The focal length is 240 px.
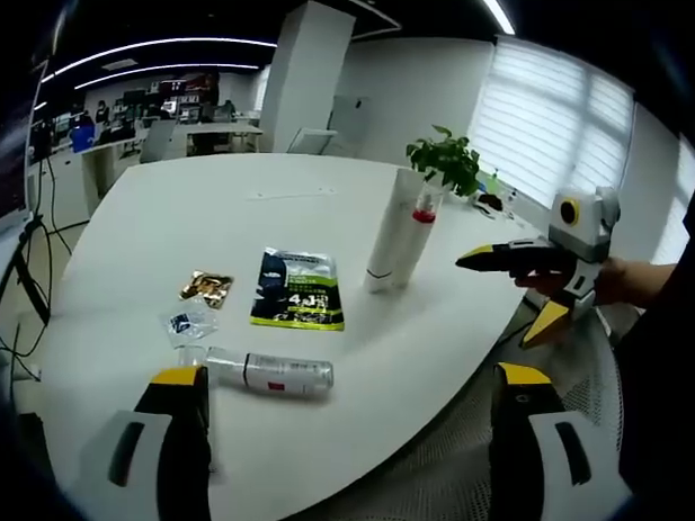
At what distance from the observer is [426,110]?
2.353 m

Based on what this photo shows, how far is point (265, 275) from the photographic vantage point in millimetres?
340

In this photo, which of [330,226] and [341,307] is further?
[330,226]

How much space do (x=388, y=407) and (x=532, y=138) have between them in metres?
2.634

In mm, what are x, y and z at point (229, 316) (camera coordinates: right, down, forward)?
(-146, 69, 263)

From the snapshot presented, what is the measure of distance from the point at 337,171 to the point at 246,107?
5745 millimetres

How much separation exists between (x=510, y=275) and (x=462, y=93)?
278.4 centimetres

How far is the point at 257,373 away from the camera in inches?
7.41

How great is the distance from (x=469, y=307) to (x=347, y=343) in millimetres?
249

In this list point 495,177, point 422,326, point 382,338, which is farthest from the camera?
point 495,177

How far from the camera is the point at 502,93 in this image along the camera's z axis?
5.364ft

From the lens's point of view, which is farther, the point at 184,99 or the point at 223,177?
the point at 184,99

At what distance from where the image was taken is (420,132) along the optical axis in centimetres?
249.3

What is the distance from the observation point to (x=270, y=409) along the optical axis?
0.610ft

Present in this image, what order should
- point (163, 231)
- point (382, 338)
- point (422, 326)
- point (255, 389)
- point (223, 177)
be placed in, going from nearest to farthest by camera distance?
point (255, 389)
point (382, 338)
point (422, 326)
point (163, 231)
point (223, 177)

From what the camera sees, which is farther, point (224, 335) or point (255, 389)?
point (224, 335)

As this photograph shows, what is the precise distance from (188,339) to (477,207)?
136.5 cm

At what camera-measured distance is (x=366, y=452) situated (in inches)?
6.58

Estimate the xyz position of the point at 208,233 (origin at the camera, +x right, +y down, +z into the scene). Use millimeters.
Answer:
(-263, -51, 395)

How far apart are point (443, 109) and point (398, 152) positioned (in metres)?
0.838

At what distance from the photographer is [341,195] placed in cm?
72.3

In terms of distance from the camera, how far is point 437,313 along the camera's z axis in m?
0.358

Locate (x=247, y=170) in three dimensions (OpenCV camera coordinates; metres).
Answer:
(-0.360, -0.324, 0.759)
